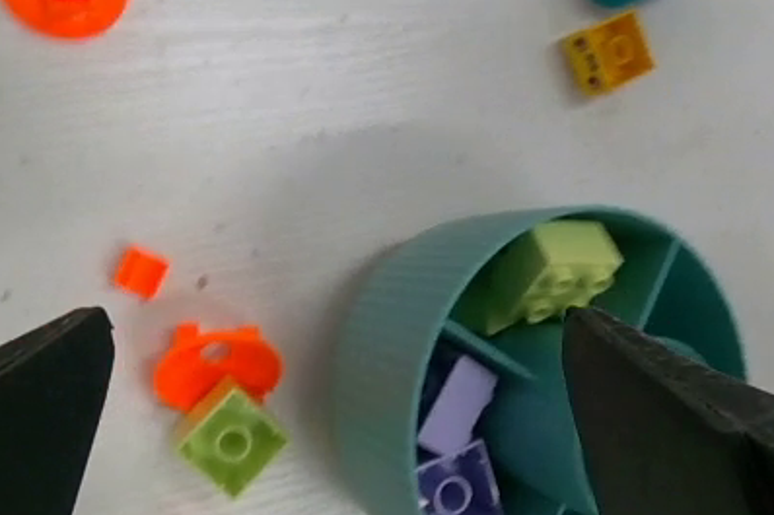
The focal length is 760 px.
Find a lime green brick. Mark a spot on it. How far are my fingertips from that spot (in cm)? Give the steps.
Where the fingertips would meet: pixel (331, 325), depth ≈ 14.9 cm
Lime green brick: pixel (564, 267), depth ≈ 25.6 cm
Ahead = object depth − fingertip depth = 25.6 − 14.9 = 10.7 cm
Right of the fingertips ≈ 7.4 cm
Down from the fingertips ≈ -0.8 cm
Total distance = √(ahead² + right² + down²) = √(10.7² + 7.4² + (-0.8)²) = 13.0 cm
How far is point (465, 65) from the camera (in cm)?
35.0
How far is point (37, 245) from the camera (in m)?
0.27
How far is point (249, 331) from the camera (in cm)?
29.6
